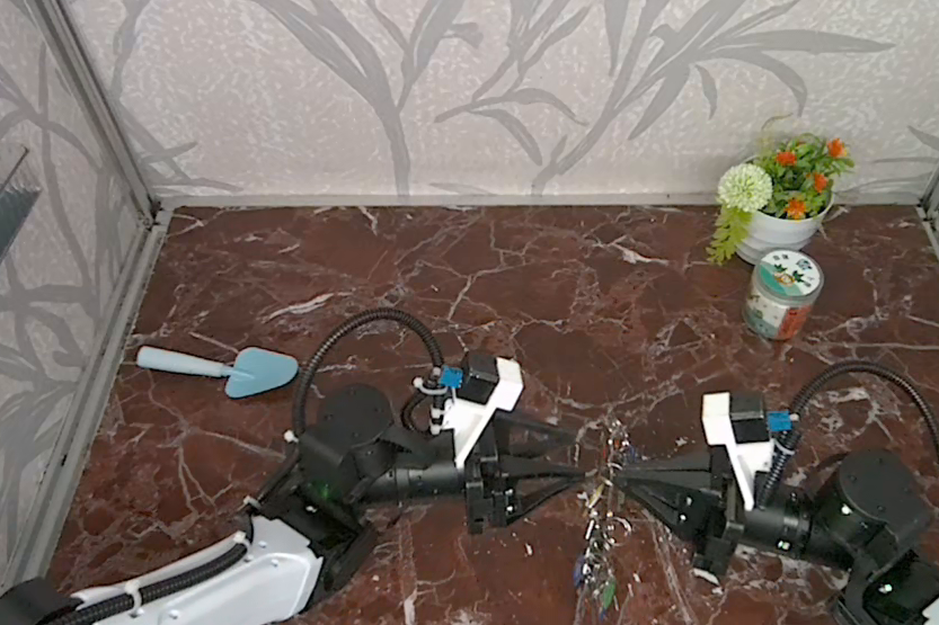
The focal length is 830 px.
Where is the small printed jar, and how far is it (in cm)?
(784, 285), 103.6 cm
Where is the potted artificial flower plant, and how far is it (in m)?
(778, 199), 1.066 m
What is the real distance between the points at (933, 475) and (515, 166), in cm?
68.3
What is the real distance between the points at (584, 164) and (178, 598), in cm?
87.9
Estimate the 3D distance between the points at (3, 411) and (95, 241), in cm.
29.7
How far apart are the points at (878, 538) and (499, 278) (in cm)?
64.9
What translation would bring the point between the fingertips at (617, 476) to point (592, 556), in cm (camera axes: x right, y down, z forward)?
-1.7, 8.0, 3.6
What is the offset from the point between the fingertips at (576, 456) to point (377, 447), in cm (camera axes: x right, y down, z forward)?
-15.8, -2.6, -8.9
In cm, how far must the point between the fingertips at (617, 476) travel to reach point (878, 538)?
20.5
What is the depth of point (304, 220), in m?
1.23
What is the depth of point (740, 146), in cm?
122.3
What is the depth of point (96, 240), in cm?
116.5
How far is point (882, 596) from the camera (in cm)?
62.8
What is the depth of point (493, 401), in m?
0.65
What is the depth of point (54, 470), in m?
1.01
